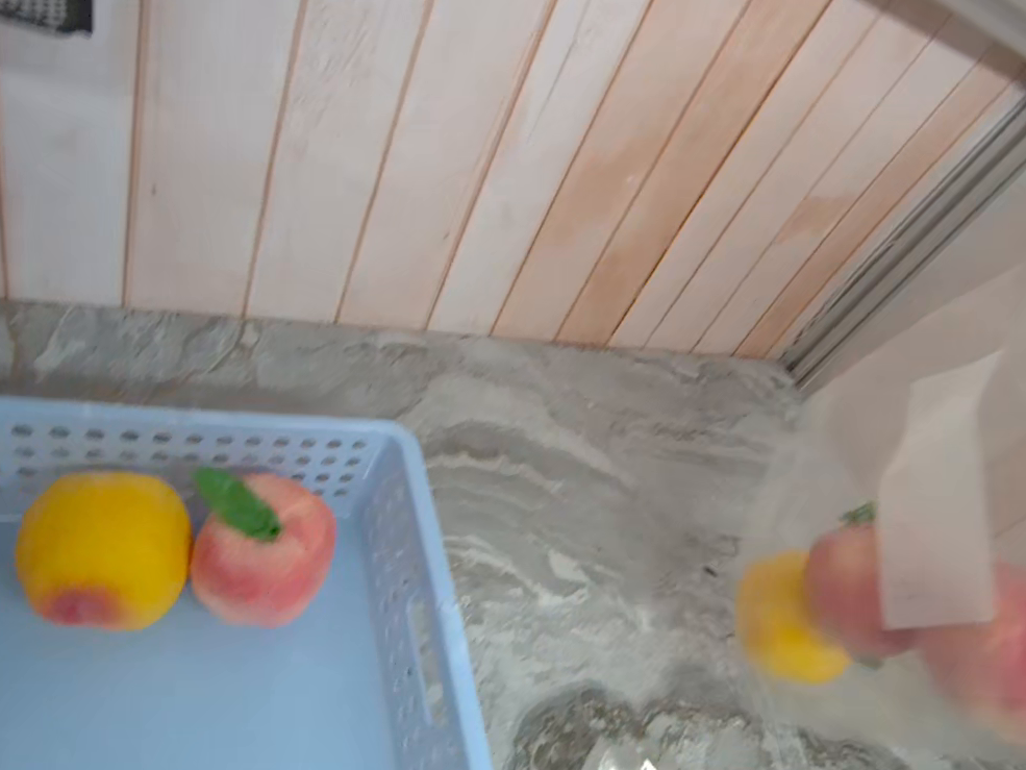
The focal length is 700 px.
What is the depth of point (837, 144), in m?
0.593
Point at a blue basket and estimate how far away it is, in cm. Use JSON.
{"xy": [451, 663], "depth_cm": 33.8}
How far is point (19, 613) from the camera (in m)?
0.343
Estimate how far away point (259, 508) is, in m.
0.355
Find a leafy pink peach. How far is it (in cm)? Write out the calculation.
Location: (264, 548)
Endpoints: (208, 514), (319, 590)
Size in the image = √((319 − 208)² + (590 − 514)²) = 135 px
Physical size ≈ 6.5 cm
Depth = focal length × physical size / size in the image = 700 × 6.5 / 135 = 33.7 cm
